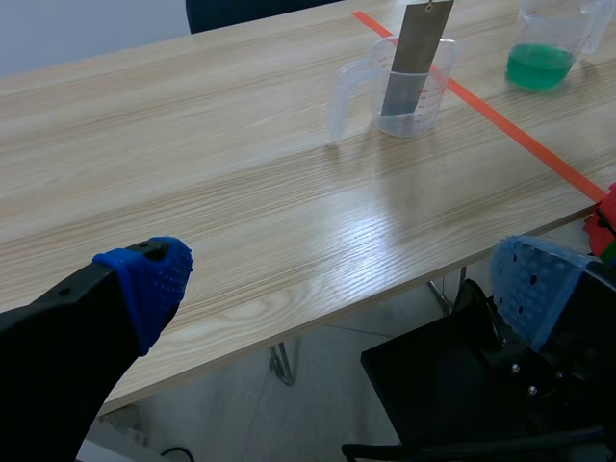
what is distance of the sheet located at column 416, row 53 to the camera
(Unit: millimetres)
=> I'd say 387 millimetres.
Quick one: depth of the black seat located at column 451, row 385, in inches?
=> 19.3 inches, roughly.
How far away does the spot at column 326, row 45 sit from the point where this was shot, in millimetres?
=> Approximately 602 millimetres.
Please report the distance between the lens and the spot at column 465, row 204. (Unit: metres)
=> 0.373 metres or so.
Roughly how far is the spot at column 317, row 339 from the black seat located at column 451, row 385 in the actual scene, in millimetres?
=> Approximately 610 millimetres.
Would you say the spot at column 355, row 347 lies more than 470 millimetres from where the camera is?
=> yes
